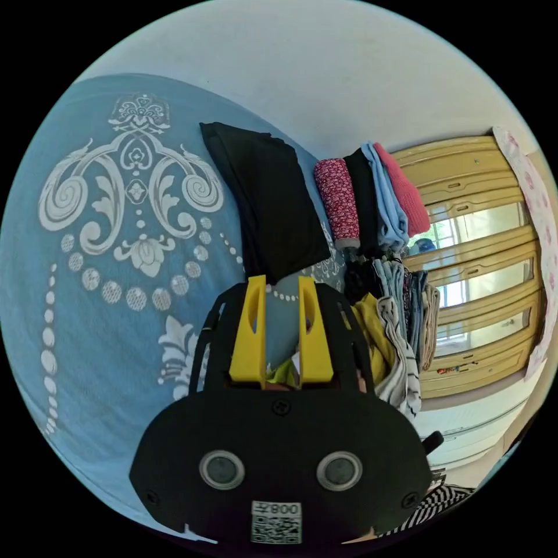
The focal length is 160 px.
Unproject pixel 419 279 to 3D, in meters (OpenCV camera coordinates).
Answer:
(0.466, -0.013, 0.432)

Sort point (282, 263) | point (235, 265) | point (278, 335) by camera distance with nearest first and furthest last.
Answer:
1. point (235, 265)
2. point (278, 335)
3. point (282, 263)

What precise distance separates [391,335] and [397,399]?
0.357 ft

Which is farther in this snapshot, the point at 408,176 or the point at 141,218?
the point at 408,176

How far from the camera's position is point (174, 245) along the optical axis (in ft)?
0.486

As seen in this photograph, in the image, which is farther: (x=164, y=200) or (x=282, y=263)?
(x=282, y=263)

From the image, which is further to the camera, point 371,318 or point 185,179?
point 371,318

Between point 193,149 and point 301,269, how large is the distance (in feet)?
0.971

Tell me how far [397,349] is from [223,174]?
1.178 feet

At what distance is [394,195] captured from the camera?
1.402ft

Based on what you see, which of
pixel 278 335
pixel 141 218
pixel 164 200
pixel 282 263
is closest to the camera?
pixel 141 218

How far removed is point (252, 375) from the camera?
6.1 cm

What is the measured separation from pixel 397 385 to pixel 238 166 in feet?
1.249

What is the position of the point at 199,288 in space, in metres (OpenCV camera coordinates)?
(-0.089, 0.005, 0.164)

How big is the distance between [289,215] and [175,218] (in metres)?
0.229

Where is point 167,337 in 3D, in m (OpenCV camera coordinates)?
(-0.107, 0.051, 0.126)

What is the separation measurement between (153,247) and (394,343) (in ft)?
1.014

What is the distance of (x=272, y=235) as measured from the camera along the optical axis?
27.4cm

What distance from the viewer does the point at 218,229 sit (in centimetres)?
19.8

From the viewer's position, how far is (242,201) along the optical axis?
0.232m

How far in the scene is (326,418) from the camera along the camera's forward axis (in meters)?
0.042

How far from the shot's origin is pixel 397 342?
0.185m

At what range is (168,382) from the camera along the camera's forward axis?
0.370ft
